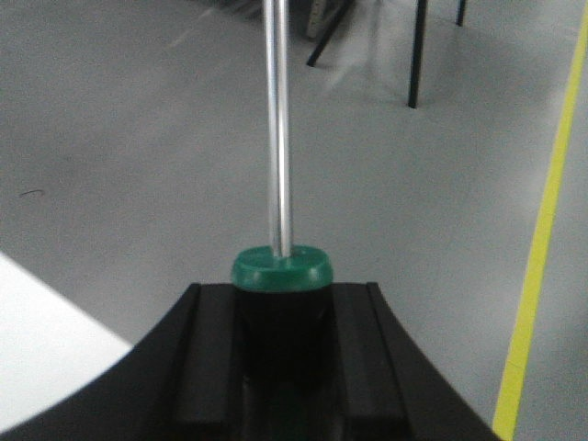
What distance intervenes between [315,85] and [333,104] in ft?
0.476

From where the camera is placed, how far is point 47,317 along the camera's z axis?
0.472m

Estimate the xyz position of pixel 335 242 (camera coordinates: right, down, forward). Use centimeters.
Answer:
(17.4, 14.8, 153.1)

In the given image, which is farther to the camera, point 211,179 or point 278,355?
point 211,179

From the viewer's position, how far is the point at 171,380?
0.238 ft

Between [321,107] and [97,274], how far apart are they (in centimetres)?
114.9

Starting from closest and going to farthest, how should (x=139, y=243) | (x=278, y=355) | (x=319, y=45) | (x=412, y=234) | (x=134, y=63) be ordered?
1. (x=278, y=355)
2. (x=139, y=243)
3. (x=412, y=234)
4. (x=134, y=63)
5. (x=319, y=45)

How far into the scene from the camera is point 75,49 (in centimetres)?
202.9

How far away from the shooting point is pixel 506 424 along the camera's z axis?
1.229 metres

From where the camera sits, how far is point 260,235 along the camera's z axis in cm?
150.6

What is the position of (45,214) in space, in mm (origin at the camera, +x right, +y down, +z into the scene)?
(-753, 51, 1438)

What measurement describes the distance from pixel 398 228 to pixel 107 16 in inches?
68.51

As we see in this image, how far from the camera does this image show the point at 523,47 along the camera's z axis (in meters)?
2.605

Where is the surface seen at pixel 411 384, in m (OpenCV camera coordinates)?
(0.020, 0.030, 0.073)

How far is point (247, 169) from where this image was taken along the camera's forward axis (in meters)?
1.692

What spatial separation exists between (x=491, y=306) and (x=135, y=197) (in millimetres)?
1216

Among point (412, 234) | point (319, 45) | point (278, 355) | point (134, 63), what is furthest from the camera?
point (319, 45)

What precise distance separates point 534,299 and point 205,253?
3.543ft

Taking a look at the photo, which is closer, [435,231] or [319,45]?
[435,231]

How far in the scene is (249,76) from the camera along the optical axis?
2.073m

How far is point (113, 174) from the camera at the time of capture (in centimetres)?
158.7

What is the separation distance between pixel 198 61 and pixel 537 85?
1708 mm

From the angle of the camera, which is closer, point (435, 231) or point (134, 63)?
point (435, 231)
